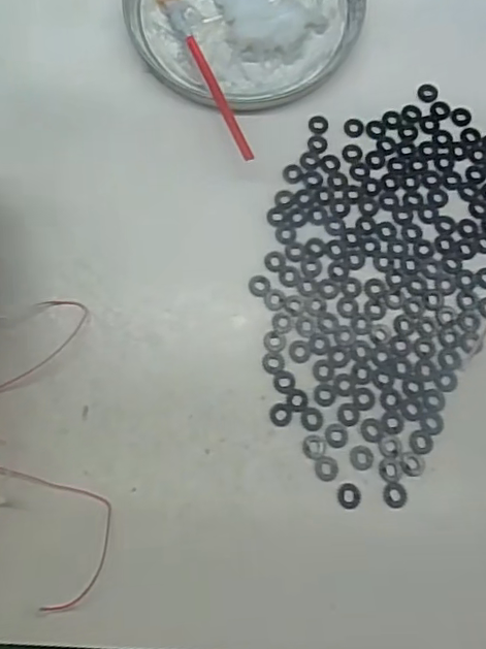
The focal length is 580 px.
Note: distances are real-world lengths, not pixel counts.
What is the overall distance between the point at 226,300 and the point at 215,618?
0.14 m

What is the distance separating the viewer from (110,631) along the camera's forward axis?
0.837 ft

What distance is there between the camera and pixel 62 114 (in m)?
0.30

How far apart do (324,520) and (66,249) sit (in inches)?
6.94

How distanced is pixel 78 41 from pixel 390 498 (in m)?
0.29

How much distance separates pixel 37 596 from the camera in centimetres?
25.8

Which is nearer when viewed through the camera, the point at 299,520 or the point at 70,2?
the point at 299,520

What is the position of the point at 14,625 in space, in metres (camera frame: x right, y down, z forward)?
(-0.096, 0.125, 0.254)

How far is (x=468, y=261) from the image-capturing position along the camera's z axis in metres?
0.29

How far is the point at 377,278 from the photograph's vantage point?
0.946 feet

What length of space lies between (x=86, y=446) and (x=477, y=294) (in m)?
0.20

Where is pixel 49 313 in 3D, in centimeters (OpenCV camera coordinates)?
(-9.5, -0.6, 28.0)

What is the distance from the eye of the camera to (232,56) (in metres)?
0.31

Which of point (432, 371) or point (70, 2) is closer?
point (432, 371)

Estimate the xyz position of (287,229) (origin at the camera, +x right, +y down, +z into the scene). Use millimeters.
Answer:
(22, -49, 291)

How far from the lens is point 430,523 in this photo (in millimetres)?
266

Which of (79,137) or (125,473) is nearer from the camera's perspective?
(125,473)

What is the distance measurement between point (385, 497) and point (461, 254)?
0.12 metres

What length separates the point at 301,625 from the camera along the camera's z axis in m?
0.25

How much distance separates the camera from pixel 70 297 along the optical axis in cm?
28.2

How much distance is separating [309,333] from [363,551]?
0.10 metres
